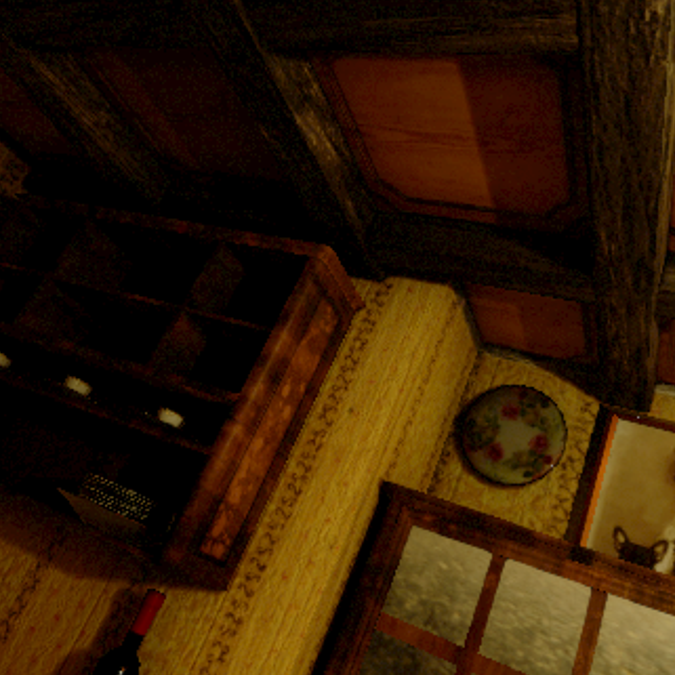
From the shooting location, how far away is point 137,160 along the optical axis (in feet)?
7.66

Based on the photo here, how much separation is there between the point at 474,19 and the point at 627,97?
1.02 feet

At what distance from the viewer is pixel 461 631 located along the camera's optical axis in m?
1.71

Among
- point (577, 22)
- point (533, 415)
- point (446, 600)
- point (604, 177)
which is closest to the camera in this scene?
point (577, 22)

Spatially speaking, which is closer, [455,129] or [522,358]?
[455,129]

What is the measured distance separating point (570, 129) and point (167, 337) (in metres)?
1.25

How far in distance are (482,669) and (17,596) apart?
1.37 meters

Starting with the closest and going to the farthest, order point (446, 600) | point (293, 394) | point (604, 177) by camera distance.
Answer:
point (604, 177) → point (446, 600) → point (293, 394)

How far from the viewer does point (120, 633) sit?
6.33 feet

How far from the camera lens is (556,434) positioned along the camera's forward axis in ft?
7.57

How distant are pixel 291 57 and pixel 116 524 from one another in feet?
4.08

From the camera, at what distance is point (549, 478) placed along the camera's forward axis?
2.28 meters

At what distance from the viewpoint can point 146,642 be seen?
1.89 meters

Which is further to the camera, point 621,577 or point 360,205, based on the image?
point 360,205

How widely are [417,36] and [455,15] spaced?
10 cm

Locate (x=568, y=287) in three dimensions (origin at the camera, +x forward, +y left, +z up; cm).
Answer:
(180, -64, 14)

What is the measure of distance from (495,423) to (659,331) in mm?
684

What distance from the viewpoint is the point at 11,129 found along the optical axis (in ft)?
8.75

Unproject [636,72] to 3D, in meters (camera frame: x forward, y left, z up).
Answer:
(1.11, -0.52, 0.46)

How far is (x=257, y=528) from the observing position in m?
1.94

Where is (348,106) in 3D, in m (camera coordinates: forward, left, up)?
(1.70, -0.03, 0.60)

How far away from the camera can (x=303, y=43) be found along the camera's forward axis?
1.41 m

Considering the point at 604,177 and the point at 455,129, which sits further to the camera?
the point at 455,129
